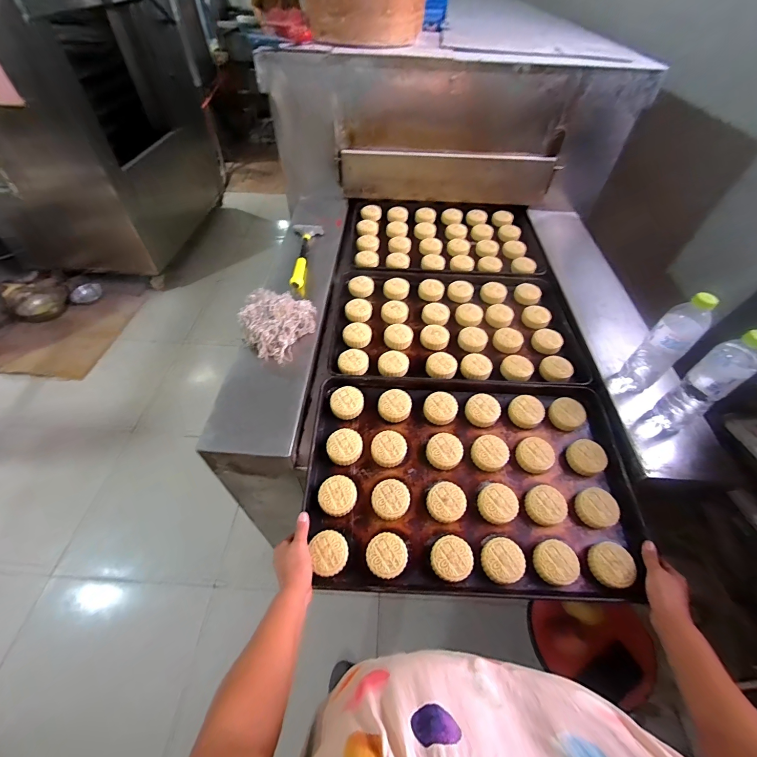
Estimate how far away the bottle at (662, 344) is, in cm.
69.0
